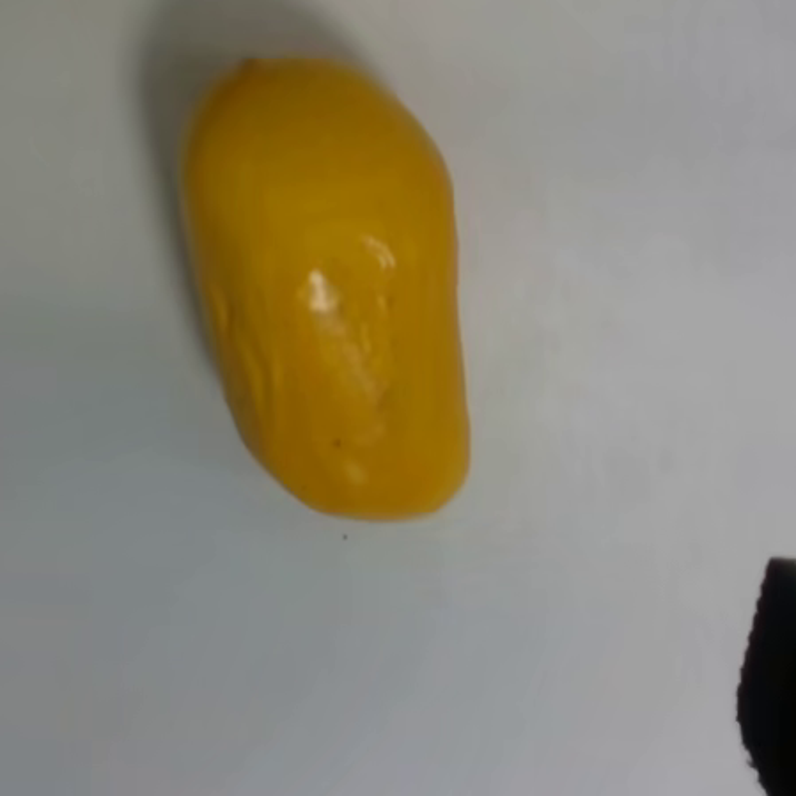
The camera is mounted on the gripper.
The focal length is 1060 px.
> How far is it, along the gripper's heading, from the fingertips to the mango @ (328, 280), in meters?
0.115 m
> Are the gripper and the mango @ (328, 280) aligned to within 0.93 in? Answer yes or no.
yes
